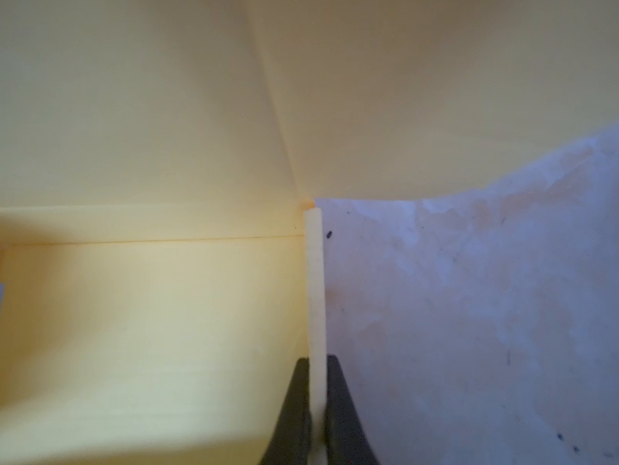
1. Determine whether point <18, 424> is positioned at a distance of less than 0.3 m from the camera.
yep
2. Is point <54, 403> at a shallower depth than point <553, 446>?
nope
3. If I'm looking through this camera, how far away is point <555, 432>?
0.094 m
